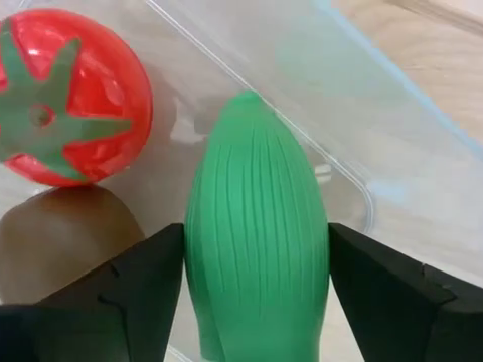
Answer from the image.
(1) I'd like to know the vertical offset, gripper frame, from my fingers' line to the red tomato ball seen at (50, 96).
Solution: up 4.8 centimetres
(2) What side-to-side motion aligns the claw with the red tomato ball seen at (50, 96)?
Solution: left 5.9 centimetres
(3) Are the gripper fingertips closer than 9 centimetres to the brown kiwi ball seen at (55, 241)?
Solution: yes
